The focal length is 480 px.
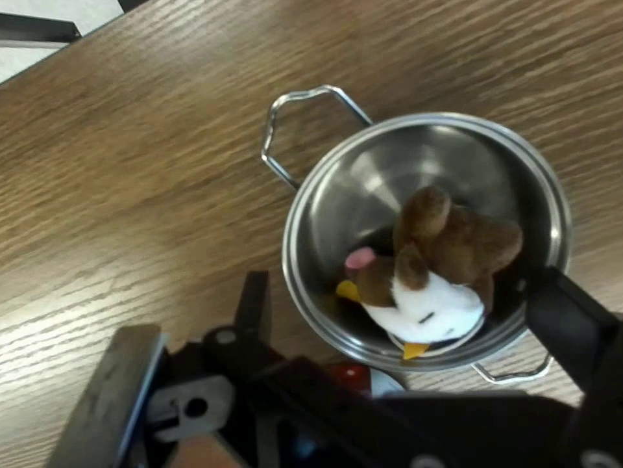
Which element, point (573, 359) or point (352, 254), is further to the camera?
point (352, 254)

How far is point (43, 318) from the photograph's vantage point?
231mm

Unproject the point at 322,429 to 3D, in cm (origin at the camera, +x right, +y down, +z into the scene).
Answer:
(0.2, 3.2, 7.8)

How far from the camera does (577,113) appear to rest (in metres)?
0.17

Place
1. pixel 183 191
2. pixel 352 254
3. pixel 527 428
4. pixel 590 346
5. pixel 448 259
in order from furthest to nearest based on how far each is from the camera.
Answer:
pixel 183 191 > pixel 352 254 > pixel 448 259 > pixel 590 346 > pixel 527 428

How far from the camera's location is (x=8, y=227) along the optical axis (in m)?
0.21

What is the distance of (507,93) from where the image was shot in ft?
0.57

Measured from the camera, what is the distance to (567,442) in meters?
0.07

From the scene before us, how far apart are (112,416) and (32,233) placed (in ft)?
0.53

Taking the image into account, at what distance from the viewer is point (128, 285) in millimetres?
220

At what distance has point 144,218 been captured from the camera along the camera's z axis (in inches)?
8.11

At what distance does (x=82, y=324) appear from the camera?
23.0 cm

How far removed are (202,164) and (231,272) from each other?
0.161ft

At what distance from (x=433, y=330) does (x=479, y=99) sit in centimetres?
8.7

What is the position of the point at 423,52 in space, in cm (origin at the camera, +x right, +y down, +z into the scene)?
(4.0, -6.5, 17.1)

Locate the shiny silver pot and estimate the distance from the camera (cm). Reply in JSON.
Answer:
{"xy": [424, 153], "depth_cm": 16.6}

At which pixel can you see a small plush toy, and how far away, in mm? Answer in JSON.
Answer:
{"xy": [454, 244], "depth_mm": 148}

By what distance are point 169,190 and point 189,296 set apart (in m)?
0.05

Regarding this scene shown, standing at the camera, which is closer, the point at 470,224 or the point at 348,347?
the point at 470,224
